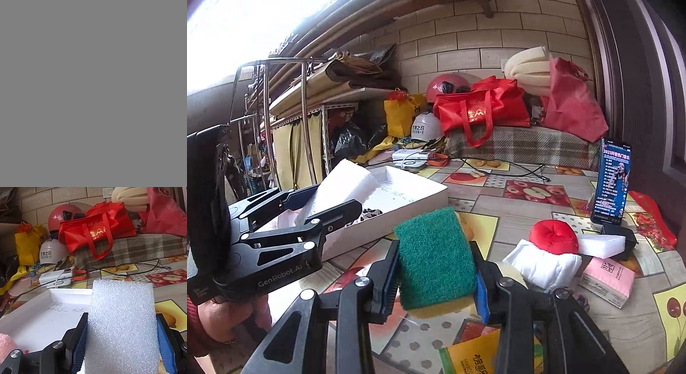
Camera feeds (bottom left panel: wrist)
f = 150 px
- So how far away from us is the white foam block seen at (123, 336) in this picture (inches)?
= 3.8
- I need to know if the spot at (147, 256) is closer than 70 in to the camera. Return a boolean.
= True
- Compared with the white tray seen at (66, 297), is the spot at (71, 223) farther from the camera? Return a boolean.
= True
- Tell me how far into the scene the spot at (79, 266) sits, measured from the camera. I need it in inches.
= 32.0
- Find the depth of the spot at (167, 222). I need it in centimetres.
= 68.5
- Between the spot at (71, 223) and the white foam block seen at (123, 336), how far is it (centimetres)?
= 76.9
